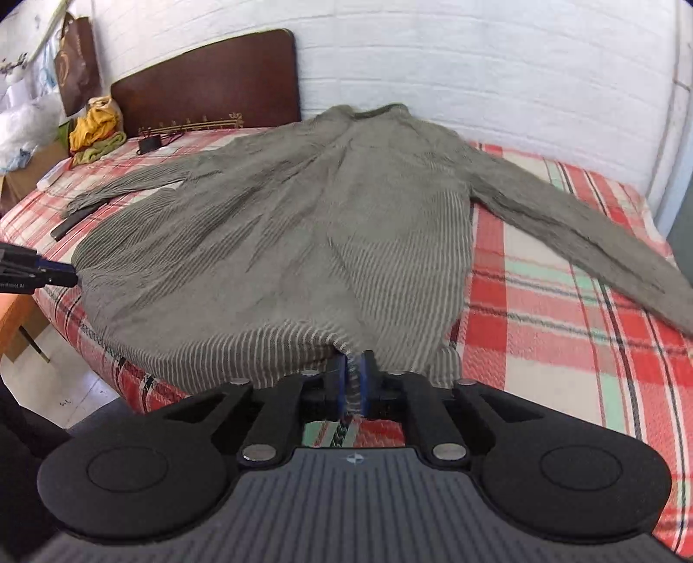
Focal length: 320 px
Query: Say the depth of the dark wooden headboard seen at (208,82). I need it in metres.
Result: approx. 0.680 m
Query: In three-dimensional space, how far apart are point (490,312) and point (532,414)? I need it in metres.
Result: approx. 0.186 m
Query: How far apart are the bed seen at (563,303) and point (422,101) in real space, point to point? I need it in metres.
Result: approx. 0.498 m
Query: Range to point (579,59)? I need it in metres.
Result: approx. 0.373 m
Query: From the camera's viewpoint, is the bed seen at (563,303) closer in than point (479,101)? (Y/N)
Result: Y
